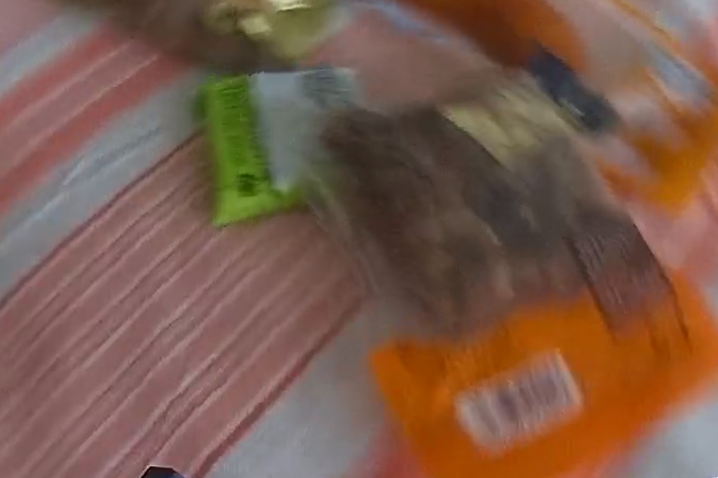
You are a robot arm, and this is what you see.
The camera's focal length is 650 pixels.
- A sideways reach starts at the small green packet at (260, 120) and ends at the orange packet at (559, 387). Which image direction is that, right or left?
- right
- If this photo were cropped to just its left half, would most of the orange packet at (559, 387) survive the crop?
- no
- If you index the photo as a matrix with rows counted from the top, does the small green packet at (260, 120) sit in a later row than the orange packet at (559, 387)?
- no
